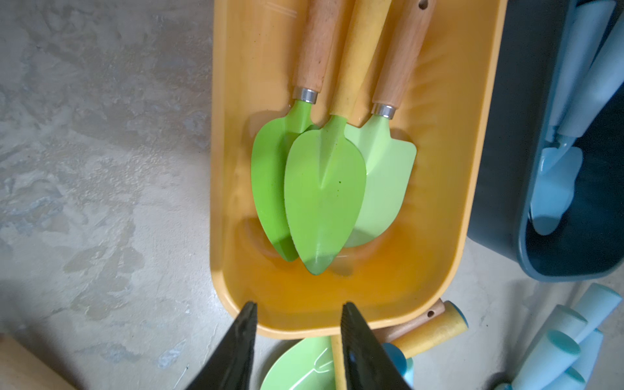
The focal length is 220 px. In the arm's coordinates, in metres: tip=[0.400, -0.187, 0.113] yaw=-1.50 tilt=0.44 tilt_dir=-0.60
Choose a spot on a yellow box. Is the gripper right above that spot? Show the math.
Yellow box: pixel (393, 275)
Where the gripper would land: (279, 251)
Error right in the image ≈ 0.086 m
Error up in the image ≈ -0.021 m
Image right, in the arm's axes = (cos(yaw), sin(yaw)) = (cos(-1.50), sin(-1.50)) = (0.071, -0.997)
Image up, in the arm's axes = (-sin(yaw), cos(yaw)) = (0.997, 0.071)
Move = error right × image right + error up × image up = 0.086 × (0.071, -0.997) + (-0.021) × (0.997, 0.071) = (-0.015, -0.087) m
New position = tip + move = (0.400, -0.187) + (-0.015, -0.087) = (0.385, -0.274) m
Distance to move = √((-0.015)² + (-0.087)²) = 0.088 m
Lined up (within 0.02 m)? 0.088 ≥ 0.02, so no
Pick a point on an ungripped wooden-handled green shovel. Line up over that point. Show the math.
Ungripped wooden-handled green shovel: pixel (326, 167)
Where the gripper would land: (279, 251)
Error right in the image ≈ 0.035 m
Error up in the image ≈ 0.058 m
Image right, in the arm's axes = (cos(yaw), sin(yaw)) = (cos(-1.50), sin(-1.50)) = (0.071, -0.997)
Image up, in the arm's axes = (-sin(yaw), cos(yaw)) = (0.997, 0.071)
Move = error right × image right + error up × image up = 0.035 × (0.071, -0.997) + 0.058 × (0.997, 0.071) = (0.060, -0.031) m
New position = tip + move = (0.400, -0.187) + (0.060, -0.031) = (0.460, -0.218) m
Distance to move = √(0.060² + (-0.031)²) = 0.068 m
Already lined up (within 0.02 m)? 0.068 ≥ 0.02, so no
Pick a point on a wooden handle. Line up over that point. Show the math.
Wooden handle: pixel (410, 31)
Where the gripper would land: (279, 251)
Error right in the image ≈ 0.094 m
Error up in the image ≈ 0.147 m
Image right, in the arm's axes = (cos(yaw), sin(yaw)) = (cos(-1.50), sin(-1.50)) = (0.071, -0.997)
Image up, in the arm's axes = (-sin(yaw), cos(yaw)) = (0.997, 0.071)
Move = error right × image right + error up × image up = 0.094 × (0.071, -0.997) + 0.147 × (0.997, 0.071) = (0.153, -0.083) m
New position = tip + move = (0.400, -0.187) + (0.153, -0.083) = (0.553, -0.270) m
Distance to move = √(0.153² + (-0.083)²) = 0.174 m
Already lined up (within 0.02 m)? 0.174 ≥ 0.02, so no
